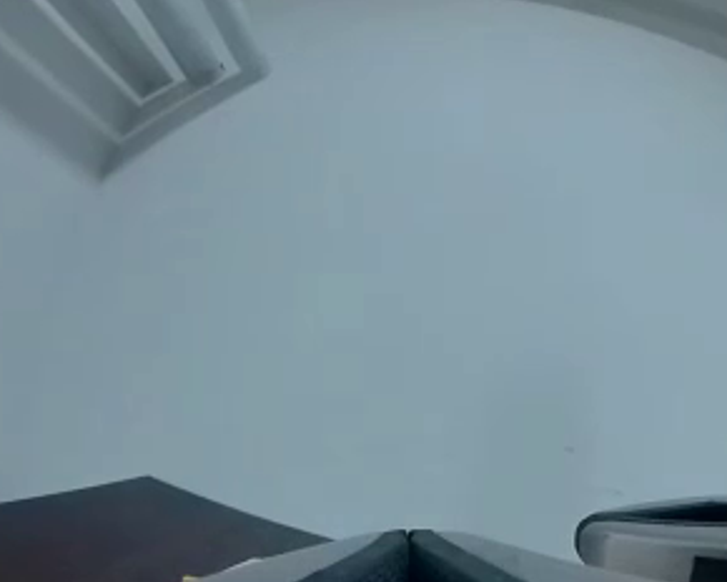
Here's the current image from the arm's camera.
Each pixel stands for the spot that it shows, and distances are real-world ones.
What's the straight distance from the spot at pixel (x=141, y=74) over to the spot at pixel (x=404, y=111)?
42.2 inches
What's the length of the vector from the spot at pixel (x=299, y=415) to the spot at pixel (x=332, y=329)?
9.0 inches
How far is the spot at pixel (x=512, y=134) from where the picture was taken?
41.4 inches
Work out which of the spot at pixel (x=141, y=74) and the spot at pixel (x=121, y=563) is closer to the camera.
The spot at pixel (x=121, y=563)
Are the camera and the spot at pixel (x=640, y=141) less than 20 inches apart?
No
